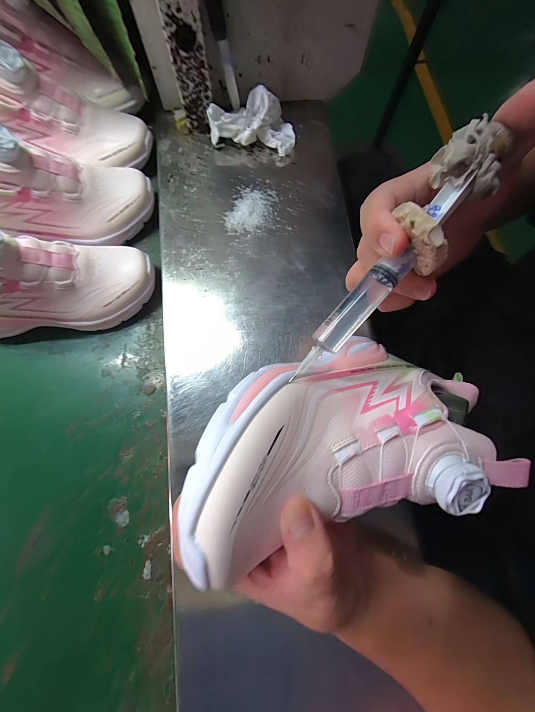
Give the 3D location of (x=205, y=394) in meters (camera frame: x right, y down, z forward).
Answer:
(-0.066, 0.041, 0.294)

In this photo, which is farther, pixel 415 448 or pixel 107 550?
pixel 107 550

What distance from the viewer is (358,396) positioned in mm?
175

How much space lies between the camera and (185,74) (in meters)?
0.32

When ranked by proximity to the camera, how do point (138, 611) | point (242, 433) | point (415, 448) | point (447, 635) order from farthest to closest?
point (138, 611)
point (447, 635)
point (415, 448)
point (242, 433)

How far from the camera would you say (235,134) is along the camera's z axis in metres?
0.36

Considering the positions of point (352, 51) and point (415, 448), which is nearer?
point (415, 448)

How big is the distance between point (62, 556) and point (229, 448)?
30.7 cm

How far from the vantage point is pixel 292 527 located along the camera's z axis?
0.13m

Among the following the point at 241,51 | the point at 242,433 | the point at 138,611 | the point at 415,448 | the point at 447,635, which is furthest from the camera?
the point at 241,51

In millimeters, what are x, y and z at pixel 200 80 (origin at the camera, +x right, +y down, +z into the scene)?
(-78, -324, 322)

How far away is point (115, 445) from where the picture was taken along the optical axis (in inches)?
12.26

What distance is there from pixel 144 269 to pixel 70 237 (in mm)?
116

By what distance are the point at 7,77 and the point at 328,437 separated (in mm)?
479

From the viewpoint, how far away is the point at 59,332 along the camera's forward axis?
0.34m

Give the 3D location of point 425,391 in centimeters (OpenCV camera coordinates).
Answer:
(10.8, 2.4, 18.7)

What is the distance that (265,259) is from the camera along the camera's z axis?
33.4cm

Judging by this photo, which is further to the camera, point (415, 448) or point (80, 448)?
point (80, 448)

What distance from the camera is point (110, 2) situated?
283mm

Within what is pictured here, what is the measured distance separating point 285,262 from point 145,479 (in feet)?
0.97

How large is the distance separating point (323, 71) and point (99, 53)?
27.5 cm

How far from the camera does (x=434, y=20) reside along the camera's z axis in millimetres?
850

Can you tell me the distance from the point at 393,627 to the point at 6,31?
2.273 ft
